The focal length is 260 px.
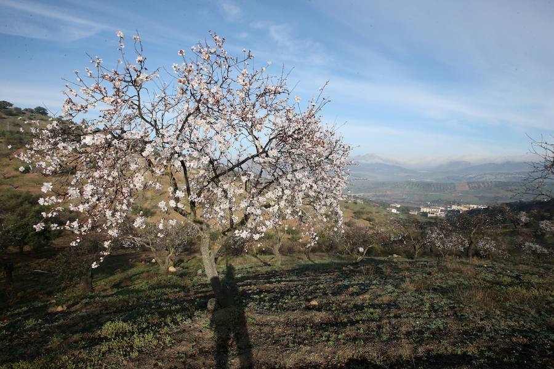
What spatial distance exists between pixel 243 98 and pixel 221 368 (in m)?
9.29

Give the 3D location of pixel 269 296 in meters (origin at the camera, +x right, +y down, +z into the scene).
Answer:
(-0.37, 5.86, 13.65)

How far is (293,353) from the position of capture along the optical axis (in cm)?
805

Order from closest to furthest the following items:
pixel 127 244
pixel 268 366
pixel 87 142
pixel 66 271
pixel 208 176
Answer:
1. pixel 268 366
2. pixel 87 142
3. pixel 208 176
4. pixel 66 271
5. pixel 127 244

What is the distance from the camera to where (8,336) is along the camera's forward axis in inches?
482

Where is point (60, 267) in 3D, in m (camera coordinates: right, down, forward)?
(-19.48, 7.43, 23.48)

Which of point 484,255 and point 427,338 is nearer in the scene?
point 427,338

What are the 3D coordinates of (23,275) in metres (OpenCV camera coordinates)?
(-26.28, 9.46, 27.08)

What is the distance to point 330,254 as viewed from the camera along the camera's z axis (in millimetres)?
45344

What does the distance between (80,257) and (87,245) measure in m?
1.49

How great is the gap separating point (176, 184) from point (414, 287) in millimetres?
13058

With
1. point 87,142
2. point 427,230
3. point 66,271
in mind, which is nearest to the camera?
point 87,142

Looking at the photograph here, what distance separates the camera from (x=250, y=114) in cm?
1012

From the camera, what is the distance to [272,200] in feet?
38.3

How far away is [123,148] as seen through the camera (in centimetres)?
927

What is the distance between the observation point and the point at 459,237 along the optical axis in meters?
37.8

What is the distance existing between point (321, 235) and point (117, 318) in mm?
44032

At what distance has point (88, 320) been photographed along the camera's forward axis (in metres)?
13.1

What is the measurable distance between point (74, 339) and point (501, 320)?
52.9 ft

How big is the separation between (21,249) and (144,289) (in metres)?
26.4

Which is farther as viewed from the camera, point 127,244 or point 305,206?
point 127,244

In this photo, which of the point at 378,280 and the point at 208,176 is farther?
the point at 378,280

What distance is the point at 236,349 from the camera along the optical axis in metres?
8.56
